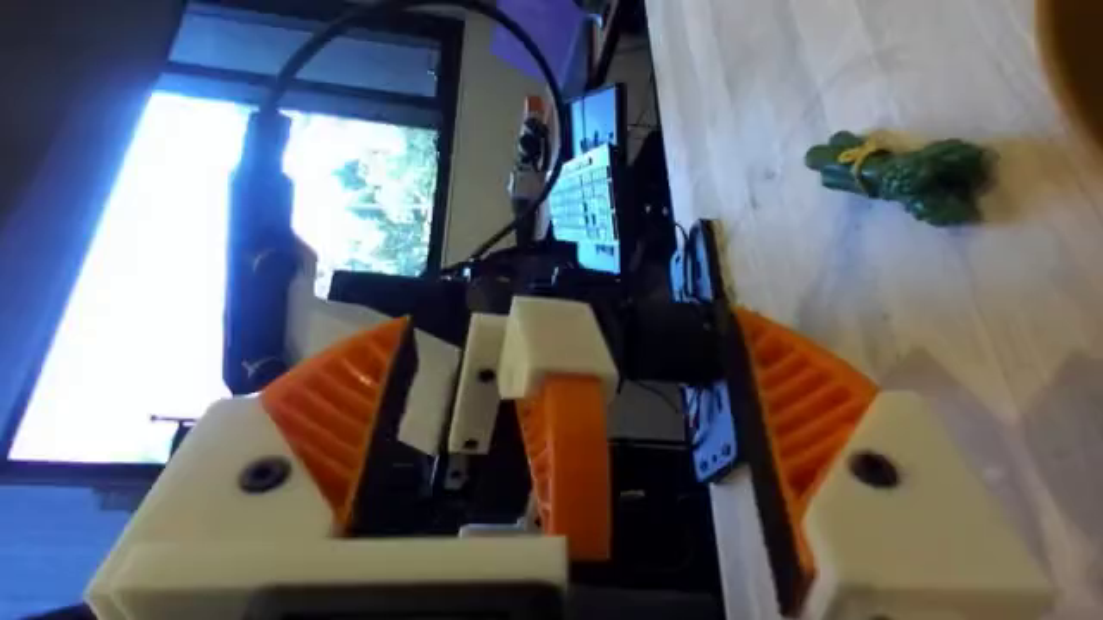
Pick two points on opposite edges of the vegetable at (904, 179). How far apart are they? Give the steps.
Actual size ≈ 8.0 cm
Edge pixels: (820, 174), (988, 185)
Size in pixels = √((988 − 820)² + (185 − 174)²) = 168 px
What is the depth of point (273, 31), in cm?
287.2
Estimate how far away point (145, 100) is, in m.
2.484
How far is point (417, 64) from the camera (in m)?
3.004
